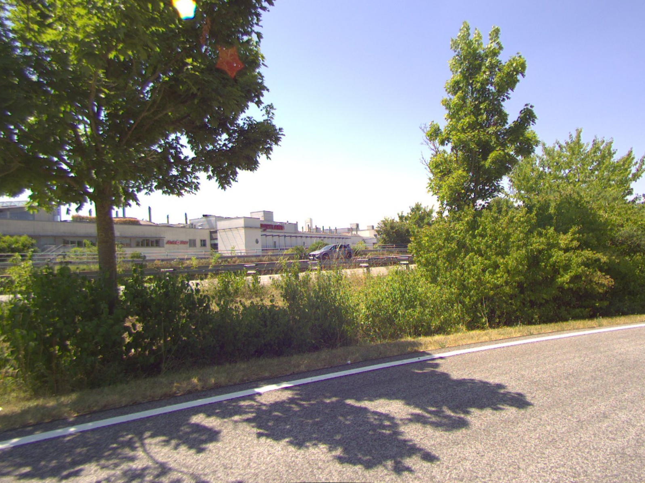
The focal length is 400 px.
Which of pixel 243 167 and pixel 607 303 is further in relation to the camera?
pixel 607 303

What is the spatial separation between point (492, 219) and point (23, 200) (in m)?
9.68

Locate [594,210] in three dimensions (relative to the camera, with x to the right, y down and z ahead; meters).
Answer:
(8.72, -0.96, 12.50)

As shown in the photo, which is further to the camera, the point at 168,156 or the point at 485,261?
the point at 485,261

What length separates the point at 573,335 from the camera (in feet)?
22.2

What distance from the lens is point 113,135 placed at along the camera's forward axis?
5.37 m

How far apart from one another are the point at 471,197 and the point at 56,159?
423 inches

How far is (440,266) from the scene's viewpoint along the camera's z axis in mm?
10105

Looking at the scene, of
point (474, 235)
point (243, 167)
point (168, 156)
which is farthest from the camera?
point (474, 235)

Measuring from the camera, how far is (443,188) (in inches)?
450

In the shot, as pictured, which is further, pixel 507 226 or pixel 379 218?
pixel 379 218

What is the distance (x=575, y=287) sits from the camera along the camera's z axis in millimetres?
11518

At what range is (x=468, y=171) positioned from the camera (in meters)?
11.7

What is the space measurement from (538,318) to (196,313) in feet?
26.9

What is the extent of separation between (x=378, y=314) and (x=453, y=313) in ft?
6.52

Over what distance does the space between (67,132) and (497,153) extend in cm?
1004

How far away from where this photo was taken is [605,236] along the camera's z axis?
42.2ft

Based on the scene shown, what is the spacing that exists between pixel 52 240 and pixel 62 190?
264ft

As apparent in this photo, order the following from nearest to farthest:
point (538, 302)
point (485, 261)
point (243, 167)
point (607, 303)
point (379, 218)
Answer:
1. point (243, 167)
2. point (485, 261)
3. point (607, 303)
4. point (538, 302)
5. point (379, 218)

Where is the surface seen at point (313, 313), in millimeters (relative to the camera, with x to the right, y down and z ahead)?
(-165, 1314, 7495)

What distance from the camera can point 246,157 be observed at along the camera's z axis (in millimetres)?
6677

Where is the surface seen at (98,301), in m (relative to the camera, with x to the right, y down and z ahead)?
(-2.97, 0.77, 5.33)

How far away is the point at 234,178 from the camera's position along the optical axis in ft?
21.8
